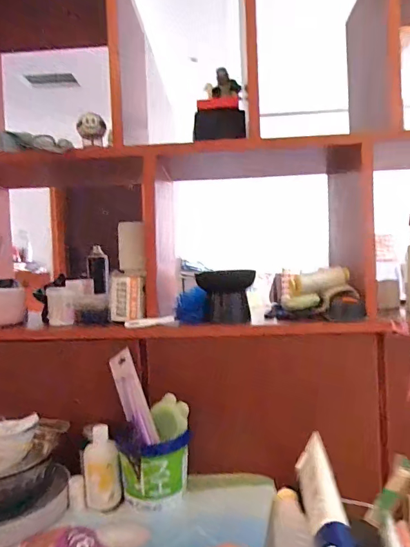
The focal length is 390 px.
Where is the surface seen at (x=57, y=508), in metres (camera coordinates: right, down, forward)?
(-0.260, 0.412, 0.688)

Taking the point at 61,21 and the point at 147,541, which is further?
the point at 61,21

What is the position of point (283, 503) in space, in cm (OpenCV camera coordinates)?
(8.5, 24.7, 42.1)

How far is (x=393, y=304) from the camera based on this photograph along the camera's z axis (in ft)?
3.296

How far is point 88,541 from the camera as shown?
55.6cm

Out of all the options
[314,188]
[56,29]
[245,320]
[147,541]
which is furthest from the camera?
[56,29]

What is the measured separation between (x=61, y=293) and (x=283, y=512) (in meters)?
0.618

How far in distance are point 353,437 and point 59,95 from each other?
52.29 inches

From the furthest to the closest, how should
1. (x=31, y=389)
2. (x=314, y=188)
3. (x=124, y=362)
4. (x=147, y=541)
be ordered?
(x=314, y=188), (x=31, y=389), (x=124, y=362), (x=147, y=541)

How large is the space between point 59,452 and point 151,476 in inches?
7.40

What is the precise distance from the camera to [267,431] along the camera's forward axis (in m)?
0.830

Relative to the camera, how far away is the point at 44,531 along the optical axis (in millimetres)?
647

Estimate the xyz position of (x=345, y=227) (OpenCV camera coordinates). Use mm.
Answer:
(353, -116, 983)

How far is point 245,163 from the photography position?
41.21 inches

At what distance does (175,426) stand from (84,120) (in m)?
0.658

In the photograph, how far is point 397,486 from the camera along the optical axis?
379 millimetres

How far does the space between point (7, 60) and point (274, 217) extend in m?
0.902

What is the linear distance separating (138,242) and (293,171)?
1.569 ft

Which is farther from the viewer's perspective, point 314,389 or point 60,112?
point 60,112

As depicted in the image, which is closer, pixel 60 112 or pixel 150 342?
pixel 150 342

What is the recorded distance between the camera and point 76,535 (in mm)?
563

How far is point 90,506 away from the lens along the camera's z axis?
2.314ft

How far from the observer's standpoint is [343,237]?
3.298 ft
